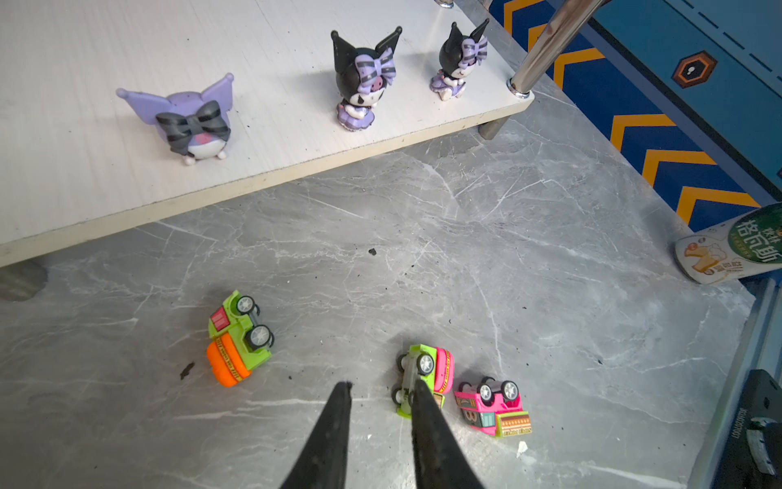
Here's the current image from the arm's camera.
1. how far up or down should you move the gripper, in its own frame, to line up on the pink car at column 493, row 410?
I'd say 0.11 m down.
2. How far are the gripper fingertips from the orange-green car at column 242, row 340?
About 0.12 m from the orange-green car at column 242, row 340.
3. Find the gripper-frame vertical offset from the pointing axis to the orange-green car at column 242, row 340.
Move 0.04 m down.
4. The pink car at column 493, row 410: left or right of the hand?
I'd say right.
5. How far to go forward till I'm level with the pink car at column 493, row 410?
About 0.06 m, forward only.
